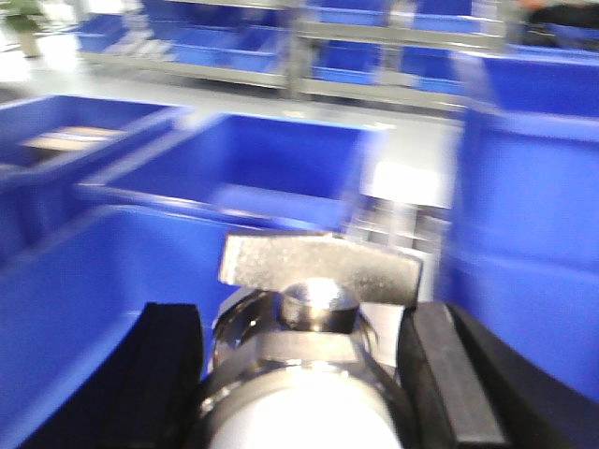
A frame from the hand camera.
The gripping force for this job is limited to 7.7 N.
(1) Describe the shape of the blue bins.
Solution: They are box-shaped, with roughly rectangular sides.
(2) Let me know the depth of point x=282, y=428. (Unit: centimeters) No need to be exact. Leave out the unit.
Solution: 8
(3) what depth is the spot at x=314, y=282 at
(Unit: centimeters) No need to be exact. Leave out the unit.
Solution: 10
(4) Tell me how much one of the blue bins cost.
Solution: Can't tell from the photo.
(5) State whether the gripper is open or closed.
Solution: The gripper looks closed around a shiny metal object.
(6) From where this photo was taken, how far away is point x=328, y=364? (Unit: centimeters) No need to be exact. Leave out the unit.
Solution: 9
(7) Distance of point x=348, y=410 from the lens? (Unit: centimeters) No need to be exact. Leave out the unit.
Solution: 8
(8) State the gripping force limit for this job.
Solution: The gripping force limit is 7.7 N.
